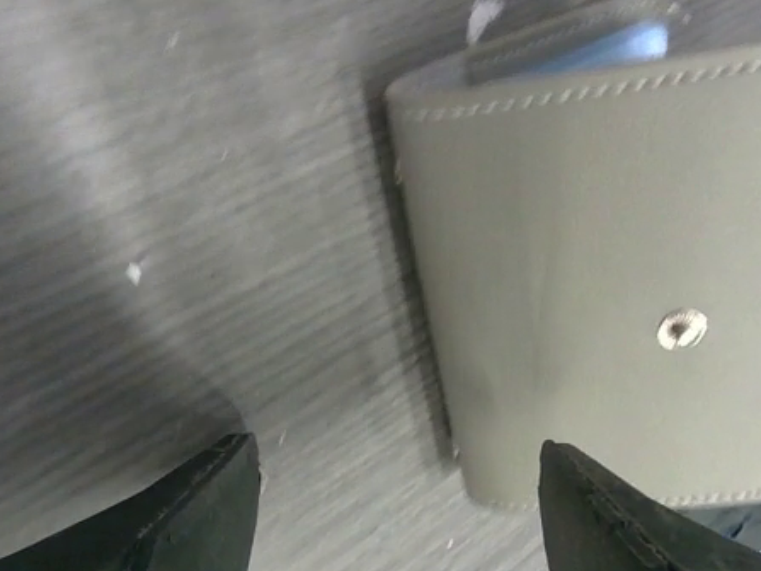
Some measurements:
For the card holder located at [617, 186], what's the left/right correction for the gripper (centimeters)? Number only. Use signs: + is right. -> +4.0
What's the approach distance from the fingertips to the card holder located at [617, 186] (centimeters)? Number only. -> 2.5
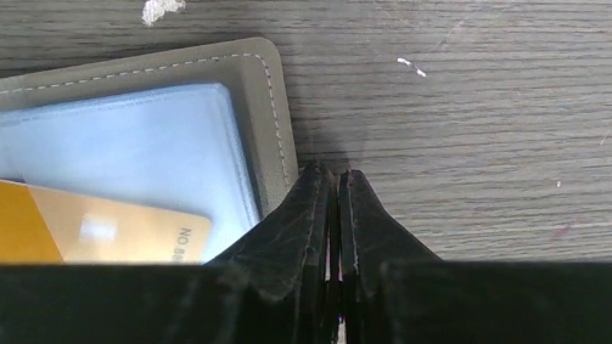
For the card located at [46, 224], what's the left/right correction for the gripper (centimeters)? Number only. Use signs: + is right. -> -7.3
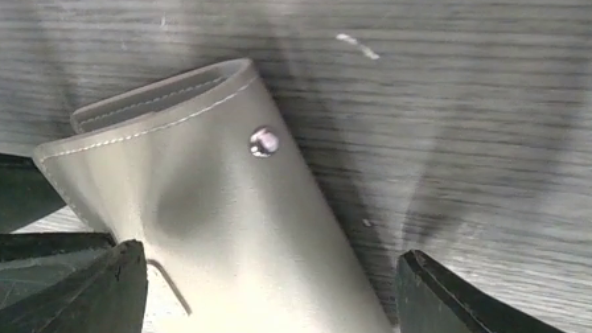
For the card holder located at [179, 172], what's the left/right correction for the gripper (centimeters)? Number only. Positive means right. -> -2.1
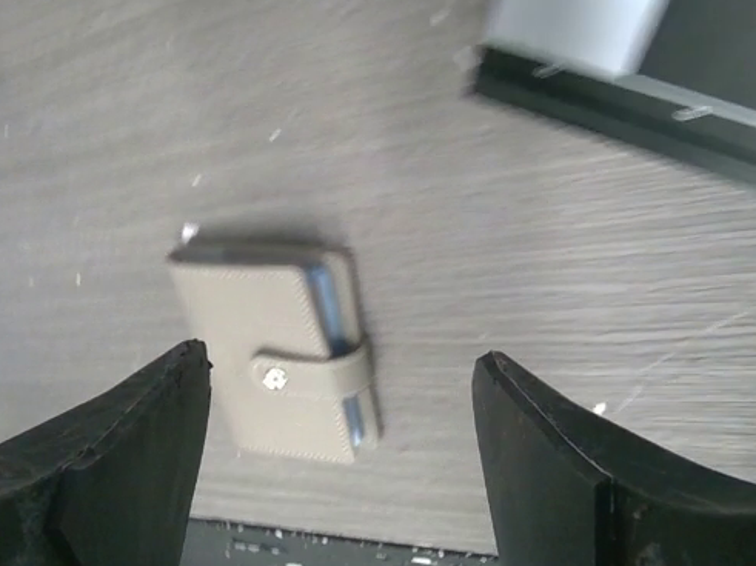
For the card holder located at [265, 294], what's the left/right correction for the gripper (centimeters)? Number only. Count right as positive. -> -3.5
